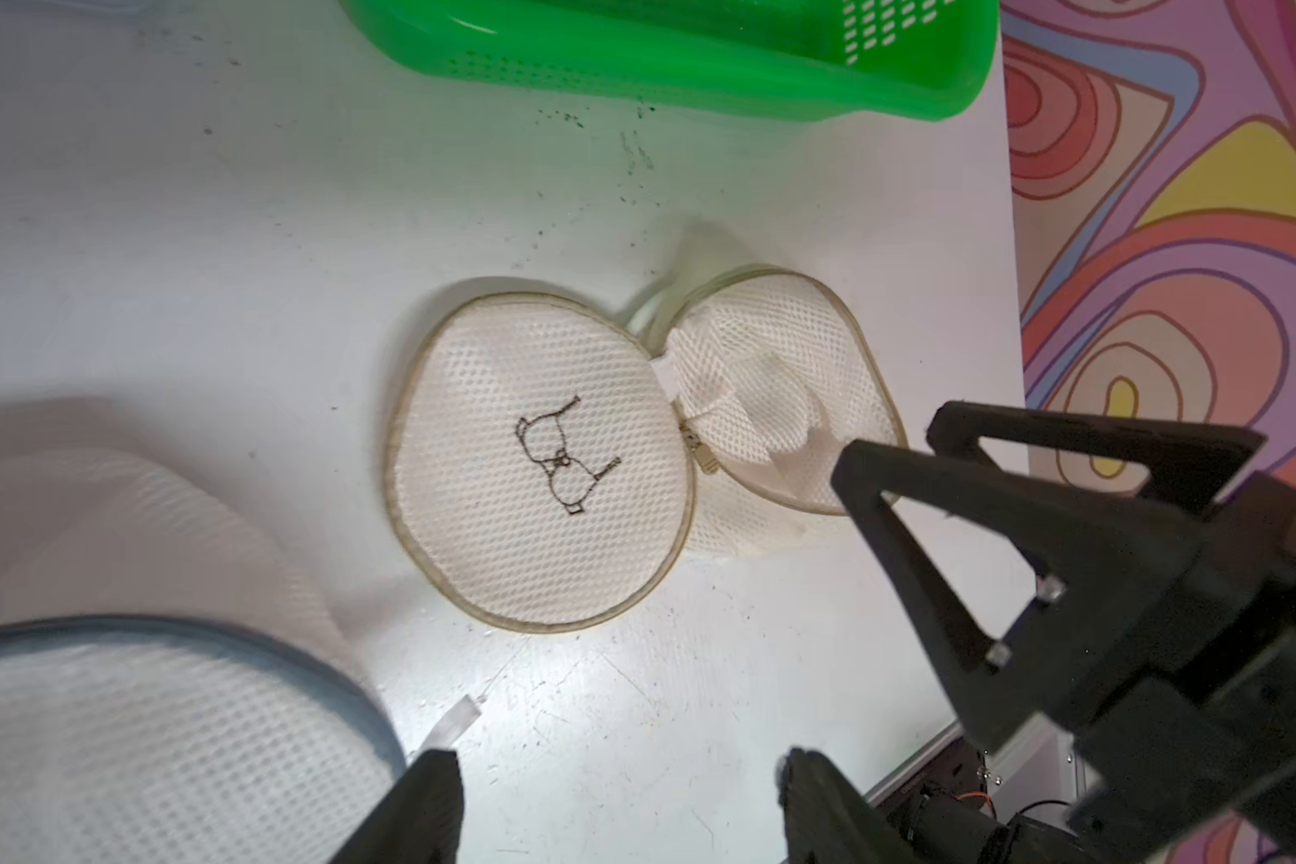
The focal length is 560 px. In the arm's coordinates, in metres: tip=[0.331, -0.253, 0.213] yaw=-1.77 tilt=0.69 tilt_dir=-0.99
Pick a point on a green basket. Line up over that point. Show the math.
Green basket: at (559, 23)
Where the gripper would land: (410, 580)
Error right in the image ~ 0.030 m
Error up in the image ~ 0.191 m
Image right, in the arm's axes = (cos(yaw), sin(yaw)) = (cos(-1.77), sin(-1.77)) = (-0.198, -0.980)
Image up, in the arm's axes = (-sin(yaw), cos(yaw)) = (0.980, -0.198)
Move = error right * image right + error up * image up = 0.030 * (-0.198, -0.980) + 0.191 * (0.980, -0.198) = (0.181, -0.067) m
Goal = tip + move = (0.331, -0.253) + (0.181, -0.067) = (0.512, -0.320) m
Length of the move = sqrt(0.181**2 + (-0.067)**2) = 0.193 m
Already lined up (within 0.02 m)? 0.193 >= 0.02, so no
